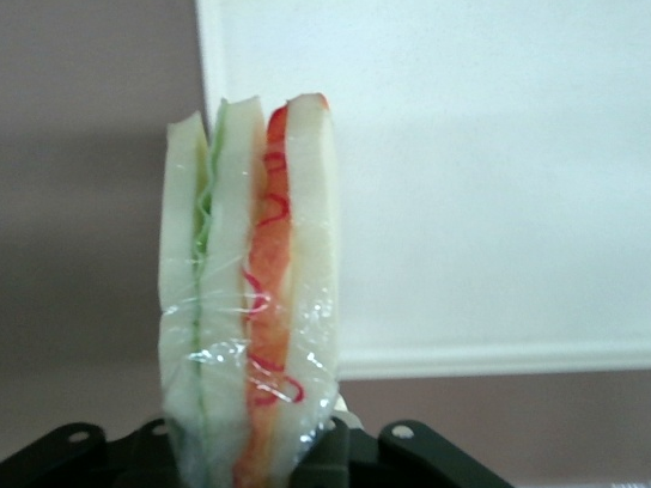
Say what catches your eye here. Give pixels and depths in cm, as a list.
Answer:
- sandwich (253, 300): 10.7 cm

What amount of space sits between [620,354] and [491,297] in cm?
10.6

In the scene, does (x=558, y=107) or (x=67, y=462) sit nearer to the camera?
(x=67, y=462)

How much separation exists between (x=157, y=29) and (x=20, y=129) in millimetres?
96

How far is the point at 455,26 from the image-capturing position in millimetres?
242

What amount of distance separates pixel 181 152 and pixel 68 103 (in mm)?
162

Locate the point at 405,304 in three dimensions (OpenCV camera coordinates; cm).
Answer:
(5.1, 3.9, 29.9)

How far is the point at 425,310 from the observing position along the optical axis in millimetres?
301

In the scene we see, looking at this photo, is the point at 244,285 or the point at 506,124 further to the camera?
the point at 506,124

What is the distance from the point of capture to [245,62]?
0.799 feet

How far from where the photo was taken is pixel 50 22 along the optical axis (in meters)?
0.235

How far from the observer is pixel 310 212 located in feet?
0.386

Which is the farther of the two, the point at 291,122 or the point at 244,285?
the point at 291,122

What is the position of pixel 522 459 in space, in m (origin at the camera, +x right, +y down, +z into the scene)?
(0.148, 0.162, 0.351)

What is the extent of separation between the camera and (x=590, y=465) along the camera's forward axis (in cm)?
35.6

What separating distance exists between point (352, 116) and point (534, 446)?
27.8 cm

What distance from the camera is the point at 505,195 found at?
0.904 feet

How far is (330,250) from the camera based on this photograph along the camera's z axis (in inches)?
4.54
